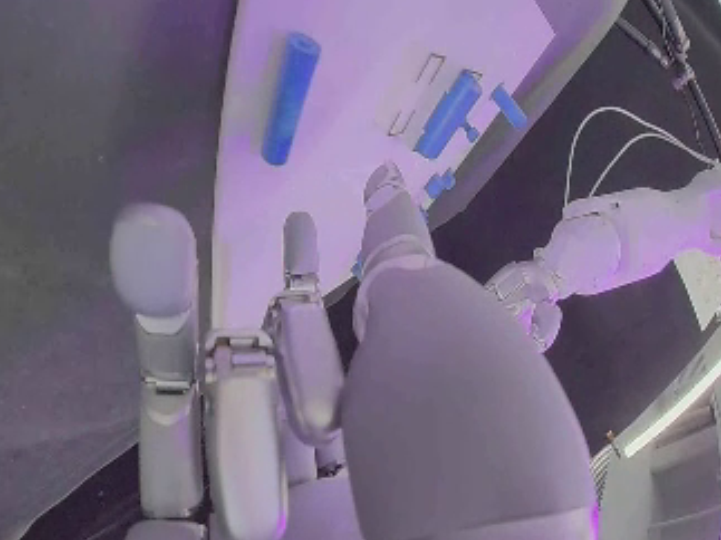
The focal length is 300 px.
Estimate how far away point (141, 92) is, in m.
0.078
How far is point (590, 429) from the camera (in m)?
0.970
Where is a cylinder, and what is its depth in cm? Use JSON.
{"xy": [293, 94], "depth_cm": 10.9}
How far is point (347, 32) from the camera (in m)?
0.118
